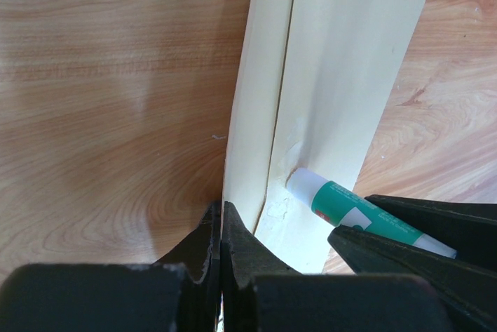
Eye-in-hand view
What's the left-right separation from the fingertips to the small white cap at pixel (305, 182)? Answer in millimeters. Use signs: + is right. 45
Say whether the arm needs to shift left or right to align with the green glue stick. right
